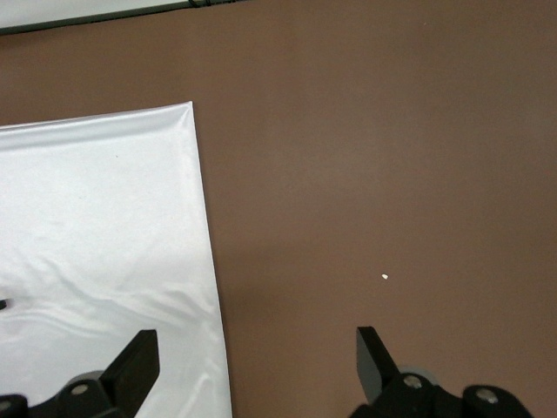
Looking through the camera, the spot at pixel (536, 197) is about 0.595 meters away.
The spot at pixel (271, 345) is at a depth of 0.609 meters.
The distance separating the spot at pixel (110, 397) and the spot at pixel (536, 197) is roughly 0.712 meters.
